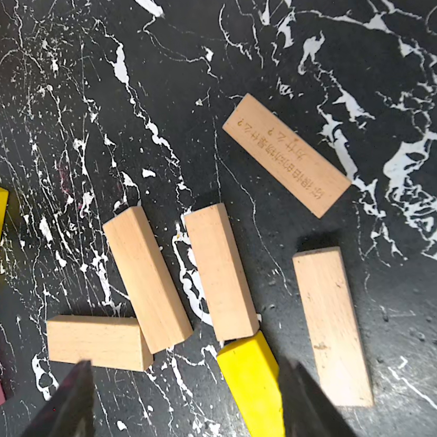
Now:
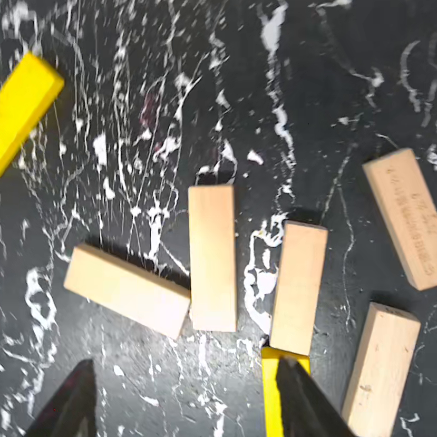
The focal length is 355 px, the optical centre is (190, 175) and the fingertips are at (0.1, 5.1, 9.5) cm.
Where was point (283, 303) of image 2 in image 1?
[210, 292]
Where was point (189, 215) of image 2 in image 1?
[112, 250]
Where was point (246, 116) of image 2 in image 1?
[129, 143]
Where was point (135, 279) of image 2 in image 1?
[96, 327]
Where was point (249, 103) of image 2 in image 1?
[127, 131]
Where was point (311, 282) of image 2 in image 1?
[225, 260]
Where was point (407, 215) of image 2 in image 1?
[273, 152]
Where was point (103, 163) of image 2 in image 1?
[50, 240]
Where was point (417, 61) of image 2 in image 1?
[231, 20]
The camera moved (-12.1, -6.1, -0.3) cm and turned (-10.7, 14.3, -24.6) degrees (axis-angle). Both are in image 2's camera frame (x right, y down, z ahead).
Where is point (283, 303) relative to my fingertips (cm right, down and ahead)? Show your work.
In image 1: (210, 292)
Lens distortion: small
Without the rotation = (210, 292) rotated by (10.7, -14.3, 24.6) degrees = (87, 205)
Shift in x = 87 - 283 = -196 px
Pixels from centre = 87 - 190 = -103 px
Depth = (focal length * move right - pixels from centre * move ahead) / shift = (355 * (-12.1) - (-103) * (-0.3)) / (-196) = (-4295.5 - 30.9) / (-196) = -4326.4 / (-196) = 22.1 cm
Right of the camera ≈ 5.8 cm
Down from the camera ≈ 7.4 cm
From the fingertips = (right, down, depth) - fingertips = (5.8, 7.4, 22.1) - (0.1, 5.1, 9.5) = (5.7, 2.3, 12.6) cm
Between the fingers? no
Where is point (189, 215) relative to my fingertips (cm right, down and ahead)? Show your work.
In image 1: (112, 250)
Lens distortion: small
Without the rotation = (112, 250) rotated by (10.7, -14.3, 24.6) degrees = (3, 126)
Shift in x = 3 - 189 = -186 px
Pixels from centre = 3 - 190 = -187 px
Depth = (focal length * move right - pixels from centre * move ahead) / shift = (355 * (-12.1) - (-187) * (-0.3)) / (-186) = (-4295.5 - 56.1) / (-186) = -4351.6 / (-186) = 23.4 cm
Right of the camera ≈ 0.0 cm
Down from the camera ≈ 2.4 cm
From the fingertips = (right, down, depth) - fingertips = (0.0, 2.4, 23.4) - (0.1, 5.1, 9.5) = (-0.1, -2.7, 13.9) cm
Between the fingers? no
